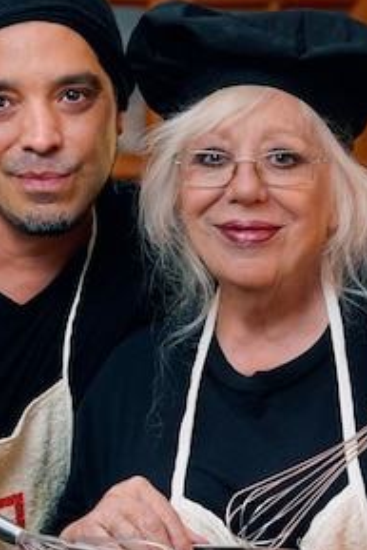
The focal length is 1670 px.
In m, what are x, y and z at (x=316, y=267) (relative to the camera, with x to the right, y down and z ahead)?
(0.13, -0.01, 1.67)

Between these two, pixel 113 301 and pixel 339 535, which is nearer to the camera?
pixel 339 535

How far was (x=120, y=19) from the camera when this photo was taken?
12.3 feet

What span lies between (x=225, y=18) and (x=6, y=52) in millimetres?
254

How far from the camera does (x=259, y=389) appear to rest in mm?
1608

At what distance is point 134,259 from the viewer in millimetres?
1843

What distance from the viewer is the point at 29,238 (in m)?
1.78

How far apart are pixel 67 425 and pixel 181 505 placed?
0.23m

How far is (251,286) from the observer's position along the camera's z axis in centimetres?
161

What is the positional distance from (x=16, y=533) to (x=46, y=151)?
1.61 feet

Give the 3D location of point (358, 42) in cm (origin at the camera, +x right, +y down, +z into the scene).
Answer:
(17, -22, 159)

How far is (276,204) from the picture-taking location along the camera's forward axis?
63.2 inches

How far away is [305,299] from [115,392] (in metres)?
0.22

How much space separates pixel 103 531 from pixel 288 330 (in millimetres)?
325

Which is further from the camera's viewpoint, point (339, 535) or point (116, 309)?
point (116, 309)

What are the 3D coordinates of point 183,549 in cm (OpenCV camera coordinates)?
(0, 23, 141)

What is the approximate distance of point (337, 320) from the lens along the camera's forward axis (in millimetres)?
1632

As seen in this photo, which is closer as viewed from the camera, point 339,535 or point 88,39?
point 339,535

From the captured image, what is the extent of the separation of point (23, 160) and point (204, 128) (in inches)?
7.9

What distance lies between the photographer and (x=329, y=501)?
4.94 feet

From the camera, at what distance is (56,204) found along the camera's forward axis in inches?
67.6
